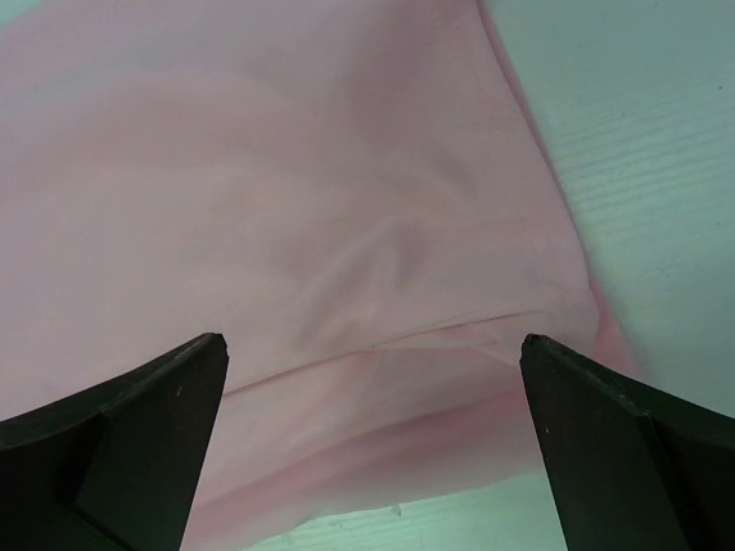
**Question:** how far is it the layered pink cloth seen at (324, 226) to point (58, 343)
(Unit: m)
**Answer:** about 0.135 m

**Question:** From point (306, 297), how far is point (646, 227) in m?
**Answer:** about 0.129 m

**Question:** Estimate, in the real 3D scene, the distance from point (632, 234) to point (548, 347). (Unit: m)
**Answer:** about 0.078 m

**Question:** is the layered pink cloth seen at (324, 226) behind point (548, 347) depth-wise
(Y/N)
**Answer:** Y

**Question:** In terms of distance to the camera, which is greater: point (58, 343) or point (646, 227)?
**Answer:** point (58, 343)

